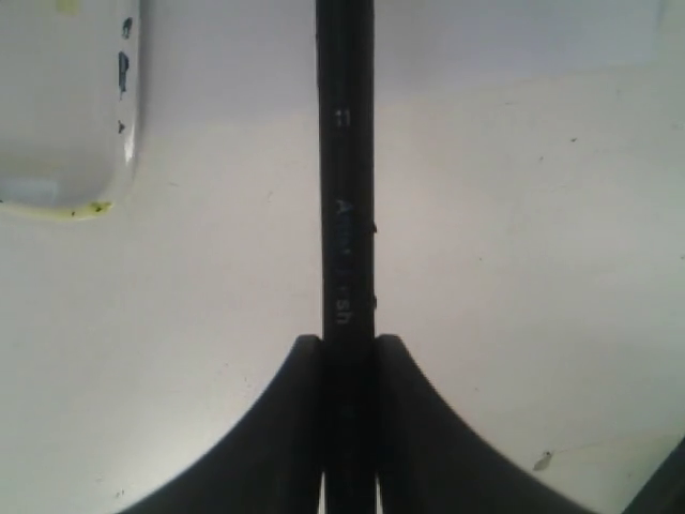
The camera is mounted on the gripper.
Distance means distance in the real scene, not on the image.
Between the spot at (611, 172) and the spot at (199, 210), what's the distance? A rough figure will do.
Approx. 16 centimetres.
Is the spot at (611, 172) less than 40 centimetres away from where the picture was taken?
Yep.
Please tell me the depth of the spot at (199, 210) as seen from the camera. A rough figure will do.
Approx. 21 centimetres.
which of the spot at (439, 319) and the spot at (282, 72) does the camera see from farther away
The spot at (439, 319).
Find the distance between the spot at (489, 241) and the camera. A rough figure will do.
Approx. 22 centimetres.
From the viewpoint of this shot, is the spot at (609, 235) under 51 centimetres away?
Yep.
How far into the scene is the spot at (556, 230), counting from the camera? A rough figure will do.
Approx. 22 centimetres.
